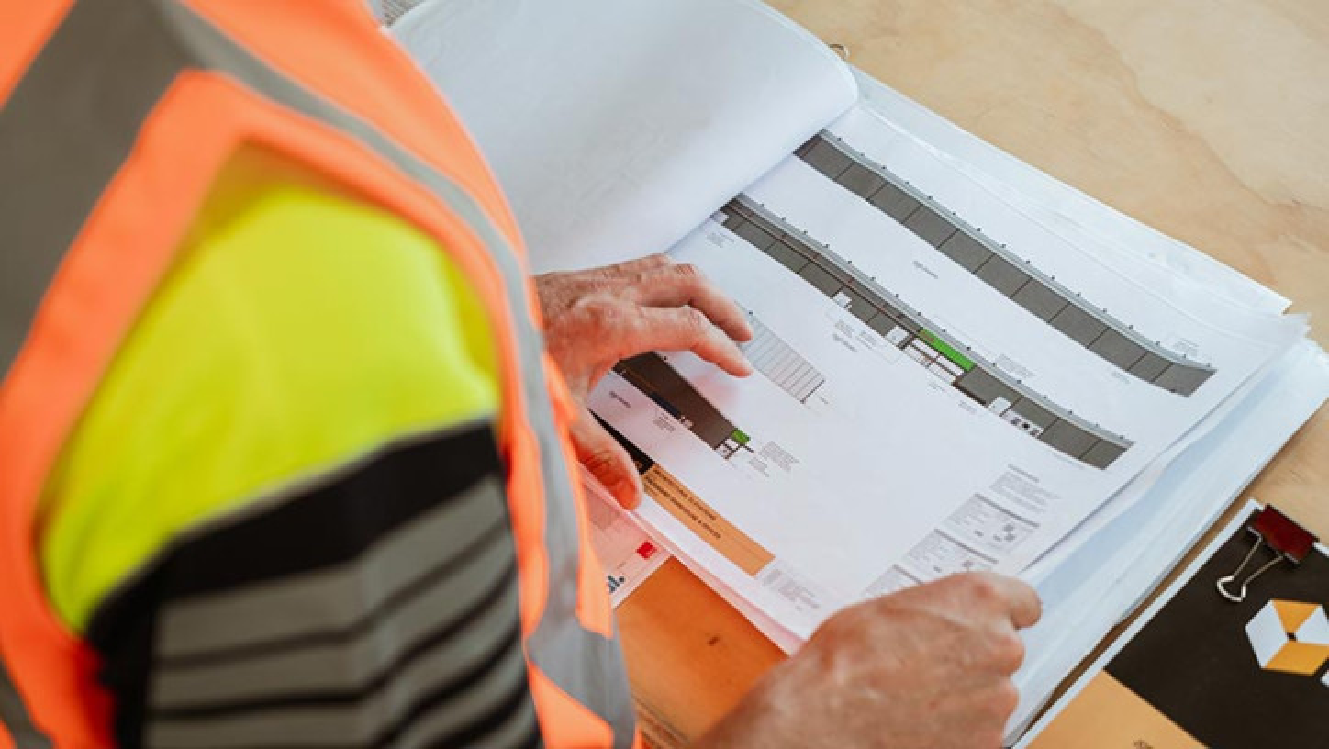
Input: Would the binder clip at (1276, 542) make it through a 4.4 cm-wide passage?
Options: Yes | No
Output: Yes
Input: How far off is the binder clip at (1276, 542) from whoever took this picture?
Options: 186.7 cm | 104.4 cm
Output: 104.4 cm
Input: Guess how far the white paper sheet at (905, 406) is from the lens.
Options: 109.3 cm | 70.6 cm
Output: 109.3 cm
